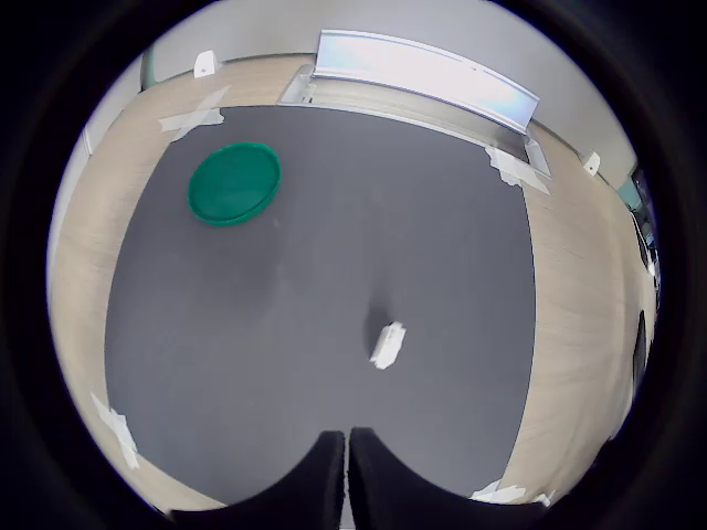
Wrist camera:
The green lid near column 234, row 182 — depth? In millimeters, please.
The depth is 233 millimeters.

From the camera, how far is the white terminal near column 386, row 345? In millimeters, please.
It's 193 millimeters away.

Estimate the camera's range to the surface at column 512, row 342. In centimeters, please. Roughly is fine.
I'd say 22 centimeters.

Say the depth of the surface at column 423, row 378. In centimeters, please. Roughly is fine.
Roughly 20 centimeters.

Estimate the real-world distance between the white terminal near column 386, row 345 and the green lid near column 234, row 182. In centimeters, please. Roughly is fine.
18 centimeters

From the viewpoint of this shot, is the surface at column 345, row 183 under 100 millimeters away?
No.

